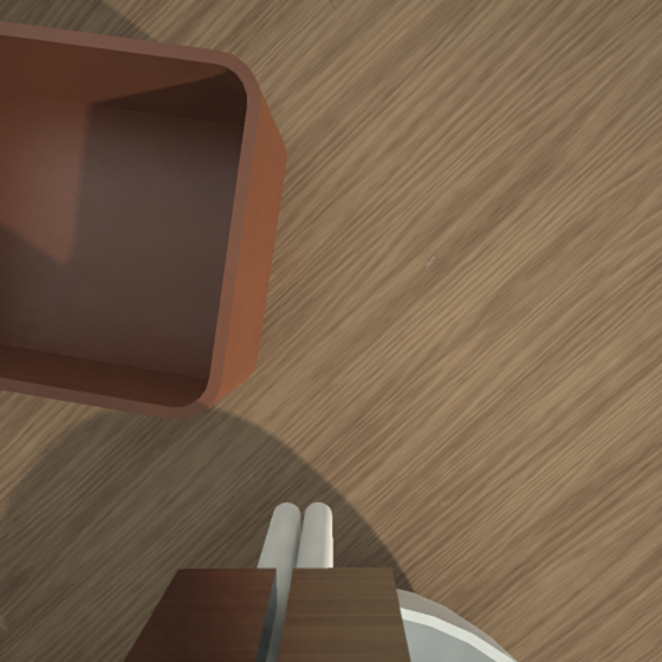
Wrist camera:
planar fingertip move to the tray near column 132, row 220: 6.9 centimeters to the left and 9.3 centimeters up
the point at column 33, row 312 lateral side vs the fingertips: Left
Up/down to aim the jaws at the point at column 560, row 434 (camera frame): Up
